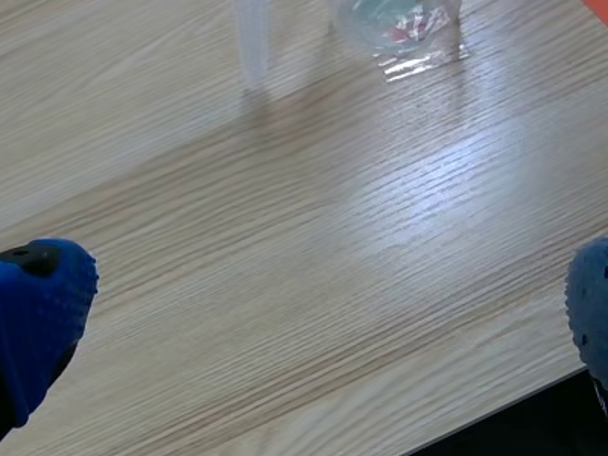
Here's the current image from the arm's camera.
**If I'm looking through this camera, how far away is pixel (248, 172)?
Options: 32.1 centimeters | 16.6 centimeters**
32.1 centimeters

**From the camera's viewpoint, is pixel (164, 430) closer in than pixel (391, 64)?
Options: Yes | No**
Yes

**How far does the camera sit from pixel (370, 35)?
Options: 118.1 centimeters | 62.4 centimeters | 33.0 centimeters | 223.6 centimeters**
33.0 centimeters

